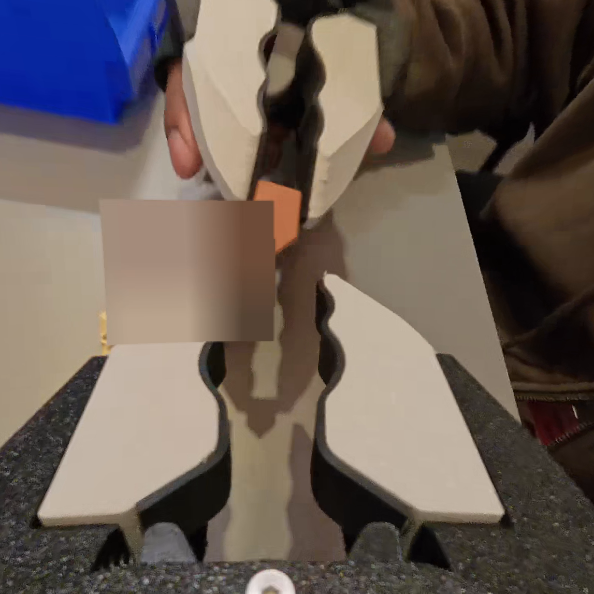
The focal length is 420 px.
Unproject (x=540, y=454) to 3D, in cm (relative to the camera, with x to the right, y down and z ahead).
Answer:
(4.1, 2.7, 7.3)

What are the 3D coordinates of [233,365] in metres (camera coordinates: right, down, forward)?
(-0.036, 0.039, 0.228)

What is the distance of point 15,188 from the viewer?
260 mm

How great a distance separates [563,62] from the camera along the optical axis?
1.104ft

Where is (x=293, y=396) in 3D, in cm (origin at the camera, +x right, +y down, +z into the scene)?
(-0.3, 5.5, 22.6)

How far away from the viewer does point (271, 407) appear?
0.722 ft

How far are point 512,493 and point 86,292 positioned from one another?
23.0 centimetres

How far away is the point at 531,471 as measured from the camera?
7.0 cm

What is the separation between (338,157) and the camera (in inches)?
5.38

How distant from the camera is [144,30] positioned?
28.7cm

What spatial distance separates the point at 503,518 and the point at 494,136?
451mm

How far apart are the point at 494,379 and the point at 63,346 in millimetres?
249

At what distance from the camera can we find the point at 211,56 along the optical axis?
132mm

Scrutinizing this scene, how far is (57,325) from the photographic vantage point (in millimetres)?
218

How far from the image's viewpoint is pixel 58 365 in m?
0.207
